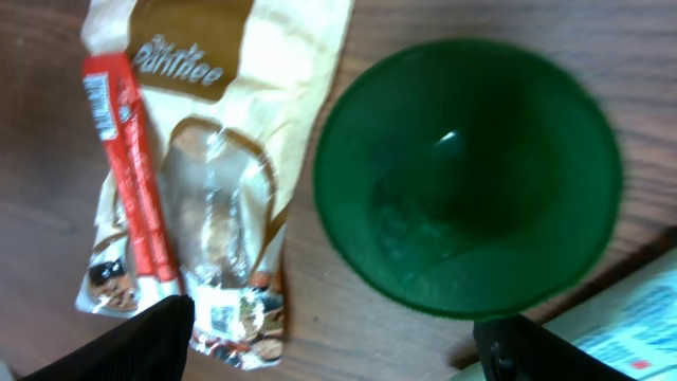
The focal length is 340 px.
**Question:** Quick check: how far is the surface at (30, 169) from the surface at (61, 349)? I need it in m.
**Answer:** 0.209m

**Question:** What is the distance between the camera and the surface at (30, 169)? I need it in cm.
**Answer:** 28.1cm

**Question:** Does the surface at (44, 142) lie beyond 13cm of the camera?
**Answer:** Yes

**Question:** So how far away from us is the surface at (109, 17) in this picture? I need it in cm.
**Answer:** 18.3cm

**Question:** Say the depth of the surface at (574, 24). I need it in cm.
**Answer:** 12.4cm

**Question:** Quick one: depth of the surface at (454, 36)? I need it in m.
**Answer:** 0.140m

